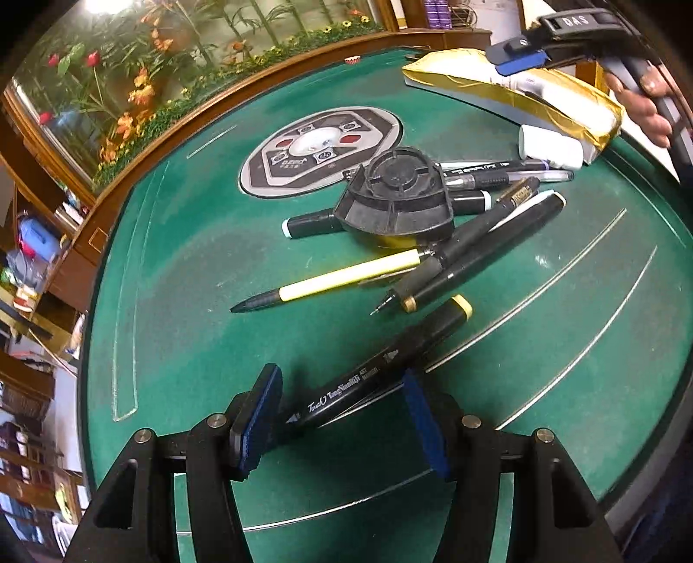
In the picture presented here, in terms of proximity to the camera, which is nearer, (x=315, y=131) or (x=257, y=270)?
(x=257, y=270)

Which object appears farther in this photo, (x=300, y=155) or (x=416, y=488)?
(x=300, y=155)

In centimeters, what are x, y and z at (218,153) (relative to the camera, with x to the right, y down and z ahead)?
(-19.9, -23.4, 34.9)

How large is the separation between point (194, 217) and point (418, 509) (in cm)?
33.1

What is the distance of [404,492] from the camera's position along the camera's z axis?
9.8 centimetres

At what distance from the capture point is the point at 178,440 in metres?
0.07

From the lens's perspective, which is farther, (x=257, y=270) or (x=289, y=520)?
(x=257, y=270)

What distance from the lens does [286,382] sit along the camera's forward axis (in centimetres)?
14.2

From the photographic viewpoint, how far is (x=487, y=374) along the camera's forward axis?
11.3 centimetres

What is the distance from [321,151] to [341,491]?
28.6cm

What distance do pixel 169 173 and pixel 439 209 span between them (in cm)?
52.7

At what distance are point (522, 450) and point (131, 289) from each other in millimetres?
367

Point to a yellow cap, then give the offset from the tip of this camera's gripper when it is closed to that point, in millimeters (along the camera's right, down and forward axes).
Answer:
(464, 306), offset (61, -31, -8)

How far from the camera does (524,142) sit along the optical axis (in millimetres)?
151

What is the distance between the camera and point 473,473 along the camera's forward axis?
0.05 metres

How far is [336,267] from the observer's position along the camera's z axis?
0.17 meters

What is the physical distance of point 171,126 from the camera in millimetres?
849

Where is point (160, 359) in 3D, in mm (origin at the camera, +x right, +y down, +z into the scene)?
(-151, 50, 180)

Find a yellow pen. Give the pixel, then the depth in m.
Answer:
[329,282], 0.154 m
